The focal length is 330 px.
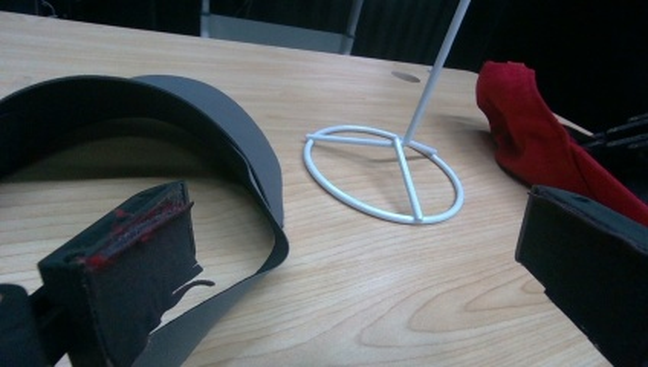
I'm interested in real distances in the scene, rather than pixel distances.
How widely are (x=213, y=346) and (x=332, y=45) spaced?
6.337ft

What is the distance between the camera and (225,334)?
5.54 inches

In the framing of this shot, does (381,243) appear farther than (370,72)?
No

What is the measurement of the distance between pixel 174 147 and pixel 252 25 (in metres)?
1.628

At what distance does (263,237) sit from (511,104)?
27.7 cm

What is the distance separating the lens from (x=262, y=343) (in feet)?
0.463

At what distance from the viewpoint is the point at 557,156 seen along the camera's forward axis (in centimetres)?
29.4

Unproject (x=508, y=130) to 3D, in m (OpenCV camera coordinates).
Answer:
(0.189, -0.055, 0.339)

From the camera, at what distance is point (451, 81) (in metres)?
0.600

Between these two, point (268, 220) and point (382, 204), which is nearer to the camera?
point (268, 220)

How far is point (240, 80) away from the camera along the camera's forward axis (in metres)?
0.377

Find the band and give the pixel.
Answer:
(226, 303)

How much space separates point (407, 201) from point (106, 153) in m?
0.212

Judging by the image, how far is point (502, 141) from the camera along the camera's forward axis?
0.353 m

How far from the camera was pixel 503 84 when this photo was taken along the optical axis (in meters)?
0.328

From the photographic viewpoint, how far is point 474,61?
1489 millimetres

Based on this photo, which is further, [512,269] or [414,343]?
[512,269]

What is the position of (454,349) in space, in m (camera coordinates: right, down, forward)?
(0.063, 0.079, 0.158)
